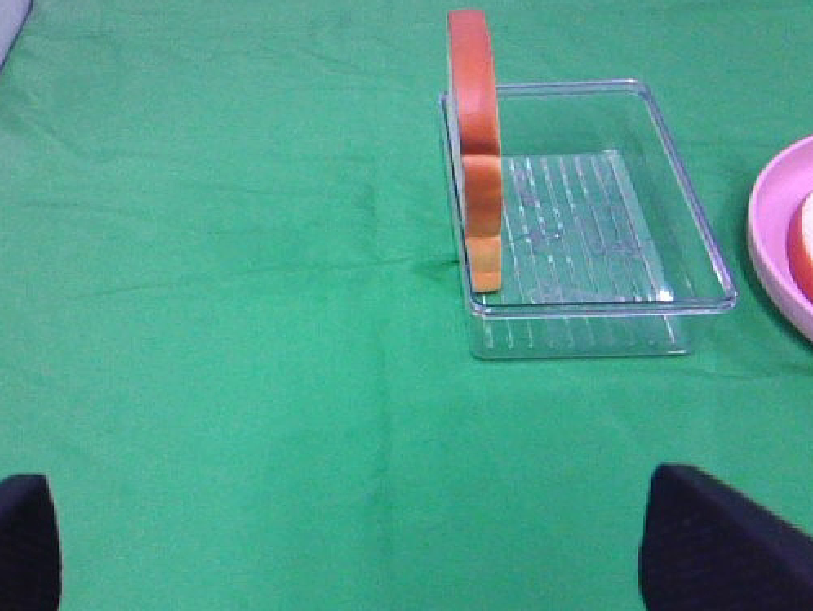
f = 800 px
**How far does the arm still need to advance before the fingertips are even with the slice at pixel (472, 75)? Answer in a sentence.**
The remaining forward travel before the fingers are even with the slice at pixel (472, 75) is 0.311 meters.

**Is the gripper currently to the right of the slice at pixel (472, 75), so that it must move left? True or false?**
false

